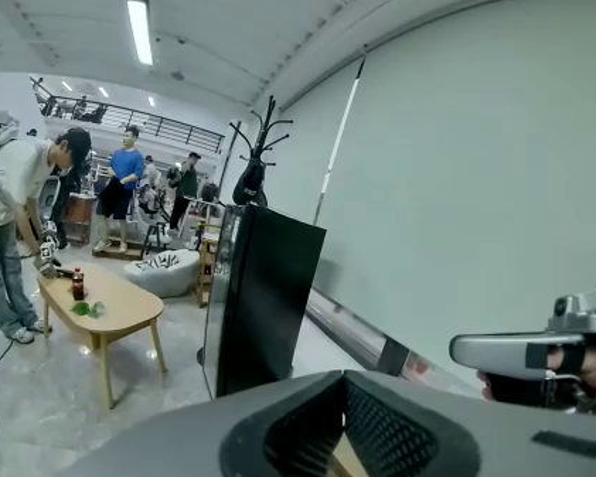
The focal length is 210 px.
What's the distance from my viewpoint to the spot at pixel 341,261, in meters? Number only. 1.182
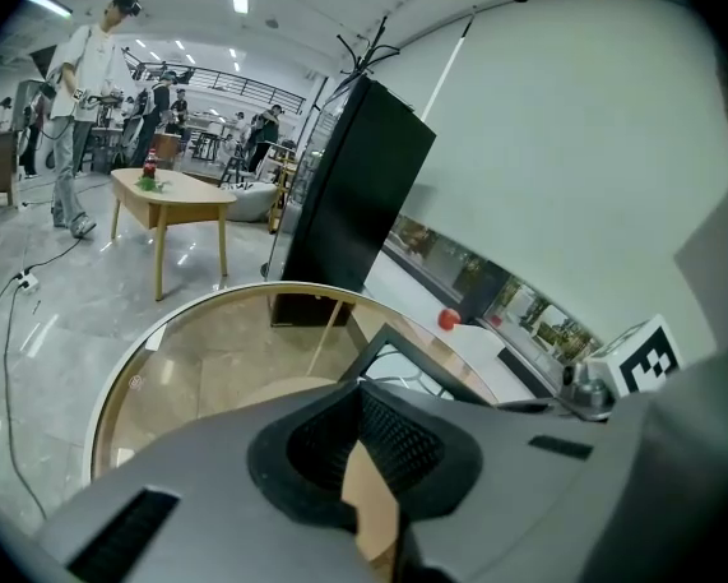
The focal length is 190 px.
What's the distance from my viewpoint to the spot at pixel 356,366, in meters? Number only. 0.214
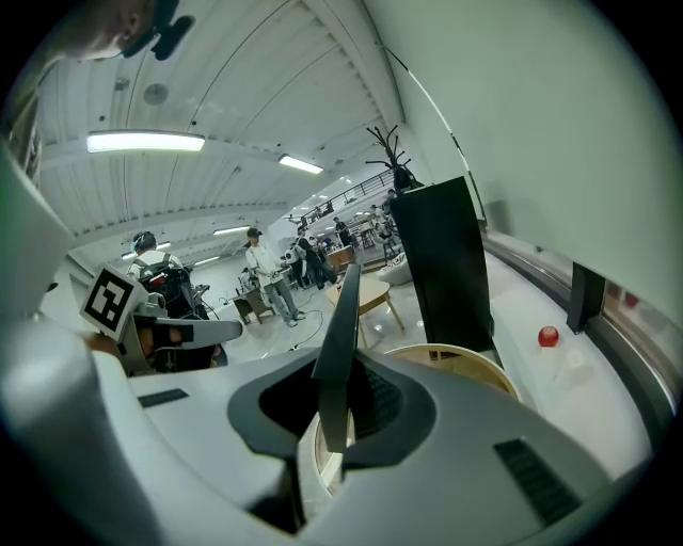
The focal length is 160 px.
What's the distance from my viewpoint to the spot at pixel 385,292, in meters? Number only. 1.287
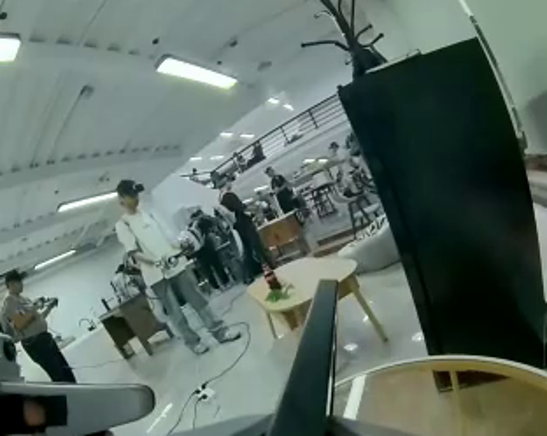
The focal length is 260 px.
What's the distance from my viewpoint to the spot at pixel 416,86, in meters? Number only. 0.613
